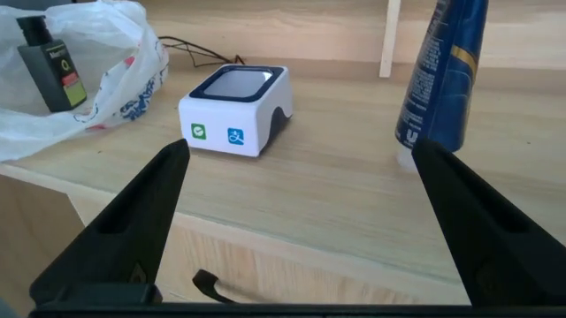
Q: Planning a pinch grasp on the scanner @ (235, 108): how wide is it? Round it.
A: 14 cm
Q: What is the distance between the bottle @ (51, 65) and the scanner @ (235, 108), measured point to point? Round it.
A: 35 cm
